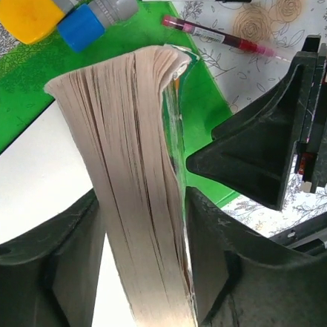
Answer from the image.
- Measure the sideways offset of the book near (131, 135) from the jaws. Give it in cm. Use a full sentence.
- Measured left/right from the fingertips, the book near (131, 135) sits 0.5 centimetres left.
- So how far away from us is the book near (131, 135) in this picture? Give it in cm. Use a full sentence.
- The distance from the camera to the book near (131, 135) comes out to 11.9 centimetres.
